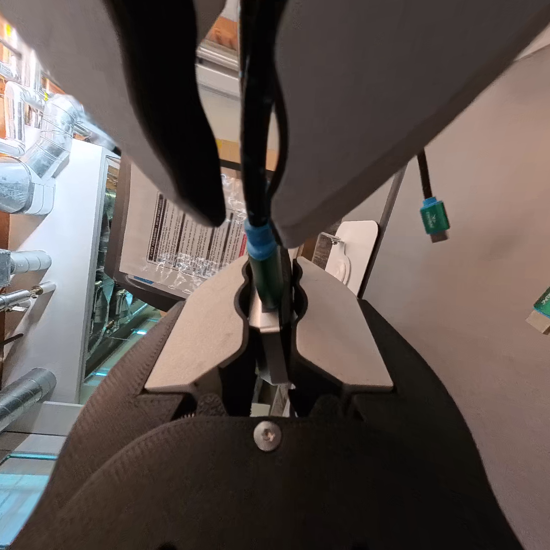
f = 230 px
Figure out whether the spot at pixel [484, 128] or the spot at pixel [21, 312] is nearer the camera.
spot at pixel [484, 128]
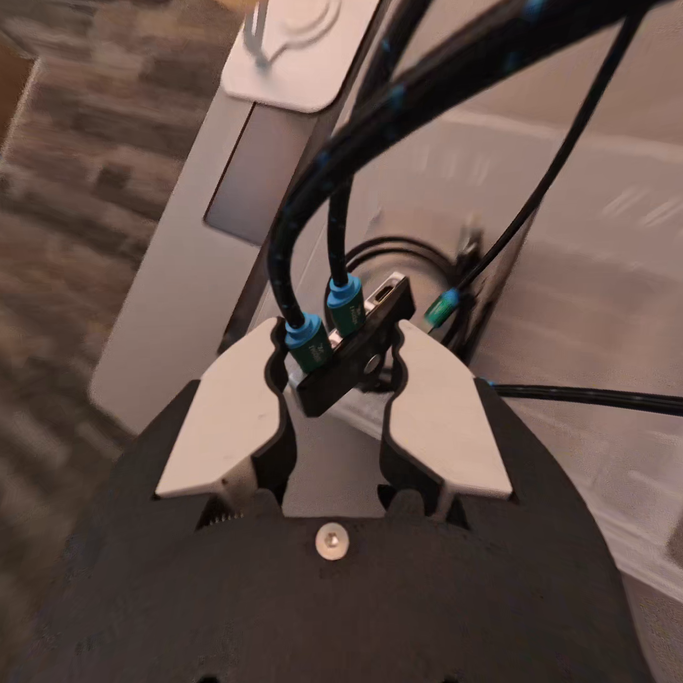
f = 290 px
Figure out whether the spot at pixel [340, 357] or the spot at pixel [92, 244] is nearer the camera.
spot at pixel [340, 357]
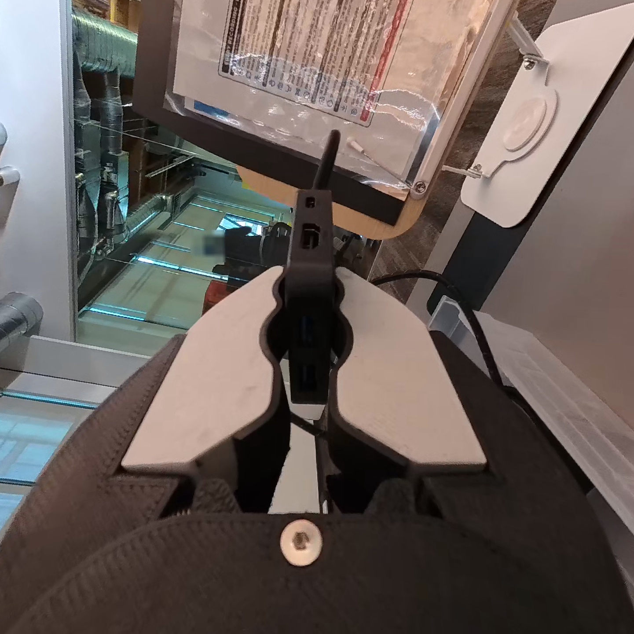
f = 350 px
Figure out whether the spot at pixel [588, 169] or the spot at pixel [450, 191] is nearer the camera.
spot at pixel [588, 169]
